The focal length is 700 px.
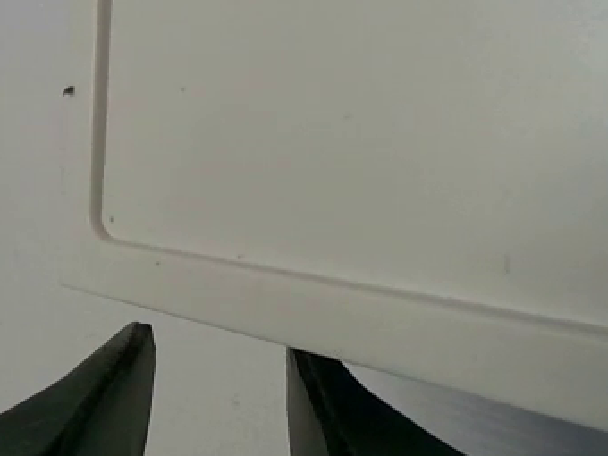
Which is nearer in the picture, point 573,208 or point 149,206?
point 573,208

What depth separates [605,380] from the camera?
0.235ft

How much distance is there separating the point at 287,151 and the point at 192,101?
0.065 feet

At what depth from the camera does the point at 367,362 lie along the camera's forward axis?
8.8 cm

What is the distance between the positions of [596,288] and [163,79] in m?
0.069

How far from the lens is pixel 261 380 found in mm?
311

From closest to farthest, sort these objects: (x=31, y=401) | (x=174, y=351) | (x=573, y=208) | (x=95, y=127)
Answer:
1. (x=573, y=208)
2. (x=31, y=401)
3. (x=95, y=127)
4. (x=174, y=351)

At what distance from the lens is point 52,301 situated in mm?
412

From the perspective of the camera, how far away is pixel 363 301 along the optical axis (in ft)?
0.289

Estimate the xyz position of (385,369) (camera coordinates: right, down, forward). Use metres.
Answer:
(0.010, 0.018, 0.087)

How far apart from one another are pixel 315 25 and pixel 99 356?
6.8 centimetres

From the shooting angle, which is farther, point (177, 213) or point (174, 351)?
point (174, 351)

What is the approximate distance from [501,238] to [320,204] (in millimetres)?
24

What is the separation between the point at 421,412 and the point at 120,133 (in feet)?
0.610

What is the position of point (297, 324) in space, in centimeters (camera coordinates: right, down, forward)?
(-0.1, 1.3, 9.5)

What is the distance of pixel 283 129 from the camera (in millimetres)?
95

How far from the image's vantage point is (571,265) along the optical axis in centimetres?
7.3

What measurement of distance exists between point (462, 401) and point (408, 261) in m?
0.184

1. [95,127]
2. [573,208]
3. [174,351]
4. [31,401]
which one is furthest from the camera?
[174,351]

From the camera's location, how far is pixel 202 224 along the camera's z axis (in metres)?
0.105

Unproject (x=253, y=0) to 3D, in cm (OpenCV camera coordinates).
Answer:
(-0.7, -3.1, 9.8)

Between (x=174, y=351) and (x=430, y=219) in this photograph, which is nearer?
(x=430, y=219)

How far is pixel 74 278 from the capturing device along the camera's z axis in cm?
12.4
